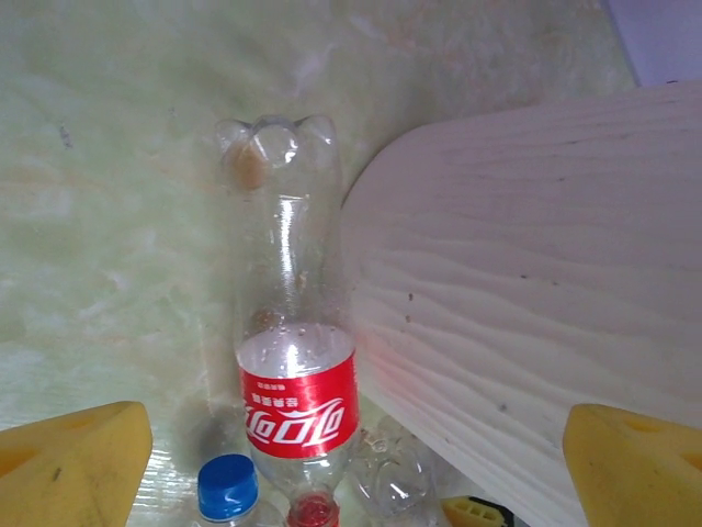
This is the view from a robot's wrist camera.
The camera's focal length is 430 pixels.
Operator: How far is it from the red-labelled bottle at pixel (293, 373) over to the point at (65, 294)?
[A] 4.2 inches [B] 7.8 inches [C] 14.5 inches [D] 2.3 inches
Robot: A
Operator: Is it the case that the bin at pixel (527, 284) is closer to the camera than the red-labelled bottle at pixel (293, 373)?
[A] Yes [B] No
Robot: A
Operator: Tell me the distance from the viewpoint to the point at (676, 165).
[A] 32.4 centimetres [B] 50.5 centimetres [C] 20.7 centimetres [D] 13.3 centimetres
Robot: D
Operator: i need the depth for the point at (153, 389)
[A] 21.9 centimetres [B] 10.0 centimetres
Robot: A
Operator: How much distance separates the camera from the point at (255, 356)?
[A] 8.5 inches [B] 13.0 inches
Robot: A
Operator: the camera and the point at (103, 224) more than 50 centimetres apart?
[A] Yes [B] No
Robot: B
